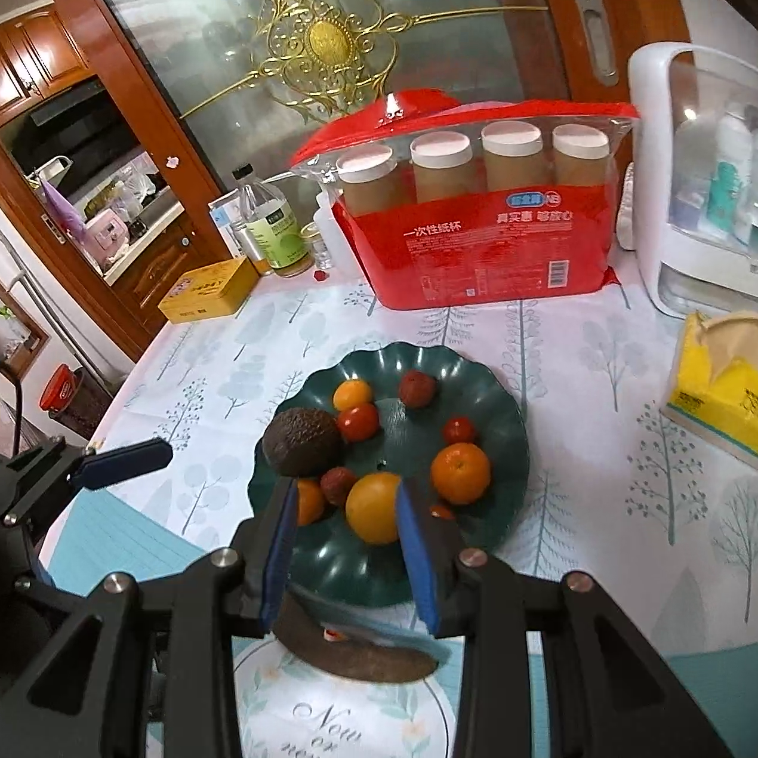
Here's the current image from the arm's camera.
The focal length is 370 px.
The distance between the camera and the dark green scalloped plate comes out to 0.26m.
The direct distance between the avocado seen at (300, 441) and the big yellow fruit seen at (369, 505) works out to 0.08m.
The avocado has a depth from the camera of 0.29m.
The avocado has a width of 0.07m.
